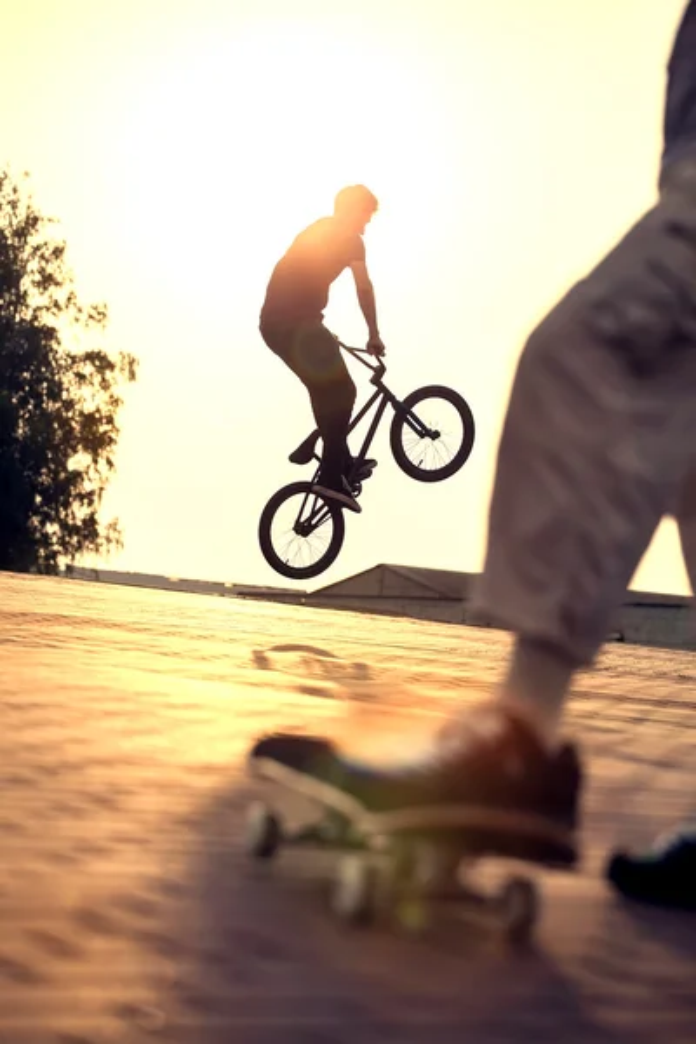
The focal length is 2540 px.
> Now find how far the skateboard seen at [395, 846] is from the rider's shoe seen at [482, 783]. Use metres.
0.12 m.
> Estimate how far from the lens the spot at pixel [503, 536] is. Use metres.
3.03 m.
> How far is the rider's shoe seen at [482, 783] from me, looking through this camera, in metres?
2.89 m.
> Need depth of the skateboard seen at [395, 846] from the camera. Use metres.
2.87 m.
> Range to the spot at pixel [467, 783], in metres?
2.89 m.
